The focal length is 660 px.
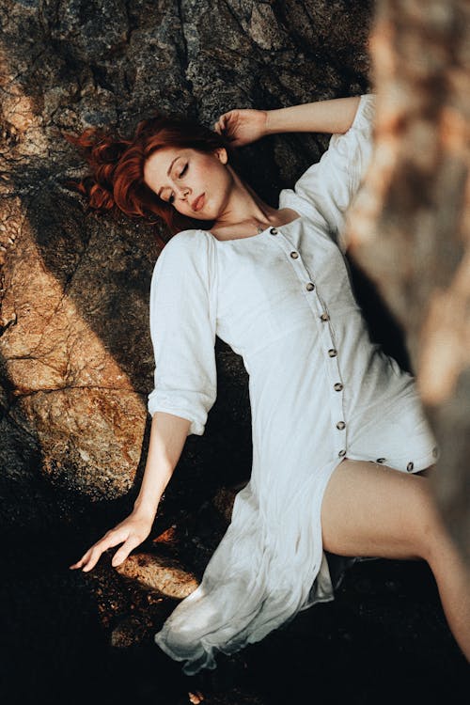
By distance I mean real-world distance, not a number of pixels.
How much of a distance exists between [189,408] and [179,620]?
2.46 ft

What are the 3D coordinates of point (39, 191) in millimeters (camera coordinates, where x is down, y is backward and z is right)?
(-740, -3035, -899)

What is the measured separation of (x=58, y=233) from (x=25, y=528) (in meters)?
1.30

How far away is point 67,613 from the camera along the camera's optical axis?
7.93ft

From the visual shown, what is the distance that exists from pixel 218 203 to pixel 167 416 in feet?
3.09

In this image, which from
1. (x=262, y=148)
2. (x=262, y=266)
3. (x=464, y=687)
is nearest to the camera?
(x=464, y=687)

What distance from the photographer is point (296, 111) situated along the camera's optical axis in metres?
3.04

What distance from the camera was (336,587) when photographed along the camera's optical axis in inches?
92.4

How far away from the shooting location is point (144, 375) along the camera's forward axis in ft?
9.63

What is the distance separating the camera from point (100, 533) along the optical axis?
2832 mm

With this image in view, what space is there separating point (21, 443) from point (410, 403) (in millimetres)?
1632

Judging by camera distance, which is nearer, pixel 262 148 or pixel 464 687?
pixel 464 687

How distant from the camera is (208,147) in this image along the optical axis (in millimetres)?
2918

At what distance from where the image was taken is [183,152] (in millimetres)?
2771

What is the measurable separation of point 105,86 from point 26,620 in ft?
7.92

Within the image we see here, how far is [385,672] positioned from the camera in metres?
2.18

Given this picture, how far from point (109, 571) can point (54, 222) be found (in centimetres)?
154

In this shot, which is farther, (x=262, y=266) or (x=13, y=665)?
(x=262, y=266)

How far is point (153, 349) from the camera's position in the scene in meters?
2.86

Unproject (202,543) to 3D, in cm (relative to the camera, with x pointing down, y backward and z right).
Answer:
(81, -281, -14)

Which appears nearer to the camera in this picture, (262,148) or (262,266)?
(262,266)

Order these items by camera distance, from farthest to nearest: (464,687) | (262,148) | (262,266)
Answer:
(262,148), (262,266), (464,687)

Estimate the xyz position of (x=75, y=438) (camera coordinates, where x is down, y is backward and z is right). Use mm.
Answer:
(370, -2848, -686)
